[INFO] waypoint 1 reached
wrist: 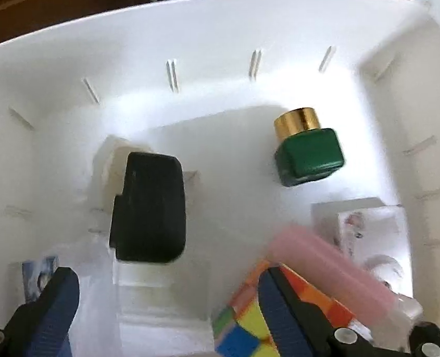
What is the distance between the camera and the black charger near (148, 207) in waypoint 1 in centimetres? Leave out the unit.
15.6
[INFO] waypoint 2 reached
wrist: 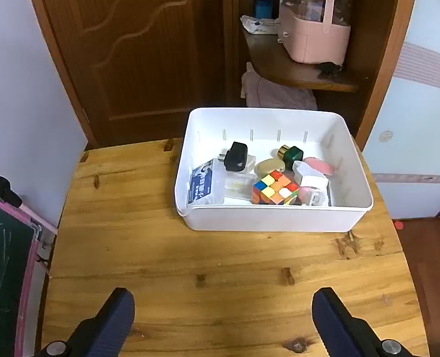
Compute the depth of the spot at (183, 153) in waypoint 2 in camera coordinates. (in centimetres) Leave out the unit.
45.5
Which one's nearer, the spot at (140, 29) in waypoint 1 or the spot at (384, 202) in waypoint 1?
spot at (140, 29) in waypoint 1
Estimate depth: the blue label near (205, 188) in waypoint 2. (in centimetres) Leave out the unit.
44.4
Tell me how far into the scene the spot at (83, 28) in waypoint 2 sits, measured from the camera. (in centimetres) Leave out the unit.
100.6
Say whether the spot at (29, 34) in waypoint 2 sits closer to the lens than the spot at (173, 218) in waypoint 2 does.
No.
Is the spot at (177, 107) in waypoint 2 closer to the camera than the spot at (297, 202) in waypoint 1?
No.
